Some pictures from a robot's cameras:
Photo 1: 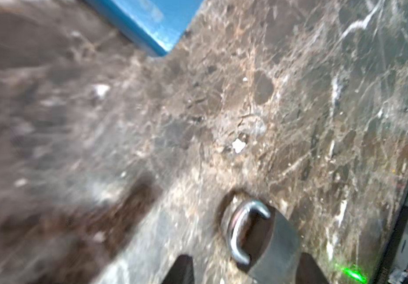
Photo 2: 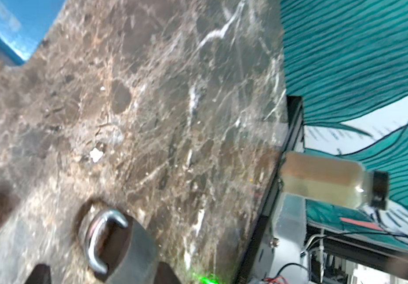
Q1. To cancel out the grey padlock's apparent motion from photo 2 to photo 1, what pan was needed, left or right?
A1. right

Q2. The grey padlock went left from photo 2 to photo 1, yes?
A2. no

